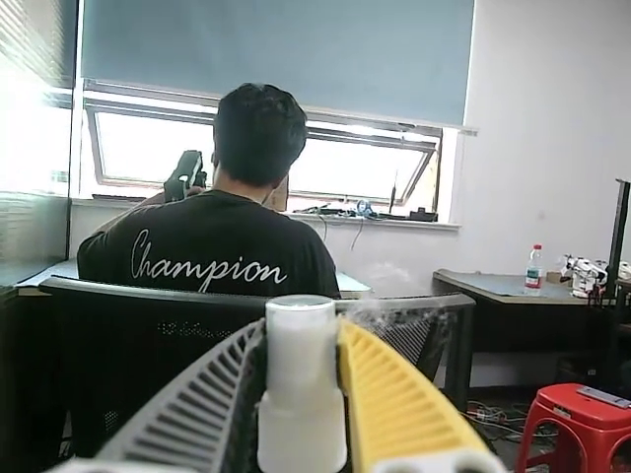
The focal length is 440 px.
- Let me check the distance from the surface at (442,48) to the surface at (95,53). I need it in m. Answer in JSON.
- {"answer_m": 1.52}
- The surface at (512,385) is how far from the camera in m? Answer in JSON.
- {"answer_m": 2.26}
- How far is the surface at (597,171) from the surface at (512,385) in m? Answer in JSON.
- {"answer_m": 1.20}
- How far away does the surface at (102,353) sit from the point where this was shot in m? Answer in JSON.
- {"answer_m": 0.49}
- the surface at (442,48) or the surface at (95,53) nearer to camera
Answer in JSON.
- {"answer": "surface at (95,53)"}
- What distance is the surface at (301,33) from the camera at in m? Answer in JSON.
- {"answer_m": 1.96}
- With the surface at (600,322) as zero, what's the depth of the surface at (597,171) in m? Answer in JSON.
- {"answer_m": 0.43}
